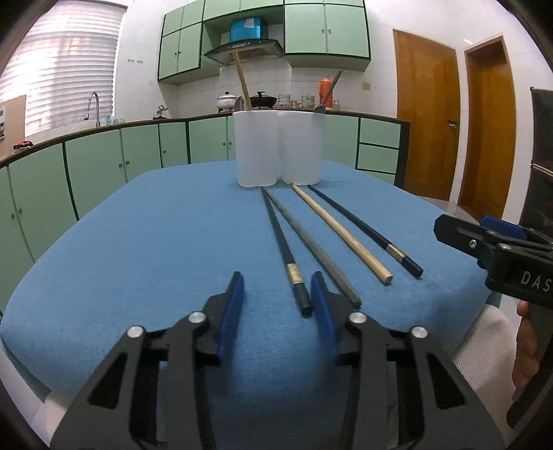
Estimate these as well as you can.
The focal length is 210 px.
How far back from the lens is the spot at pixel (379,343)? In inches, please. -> 2.4
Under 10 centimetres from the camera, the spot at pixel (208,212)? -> no
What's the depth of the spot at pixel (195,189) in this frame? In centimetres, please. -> 33.5
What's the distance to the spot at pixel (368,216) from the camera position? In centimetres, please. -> 23.2
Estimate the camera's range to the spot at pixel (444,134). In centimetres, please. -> 176.0
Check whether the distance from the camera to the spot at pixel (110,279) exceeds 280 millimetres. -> no
